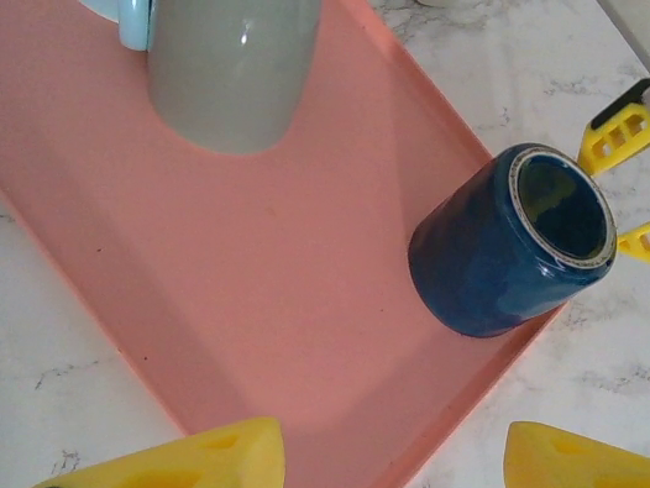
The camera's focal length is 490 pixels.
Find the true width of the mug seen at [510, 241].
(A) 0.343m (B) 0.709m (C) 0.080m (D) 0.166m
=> C
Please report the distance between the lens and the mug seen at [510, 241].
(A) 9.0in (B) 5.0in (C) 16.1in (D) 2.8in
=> A
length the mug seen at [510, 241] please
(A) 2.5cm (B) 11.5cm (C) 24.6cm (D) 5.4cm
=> B
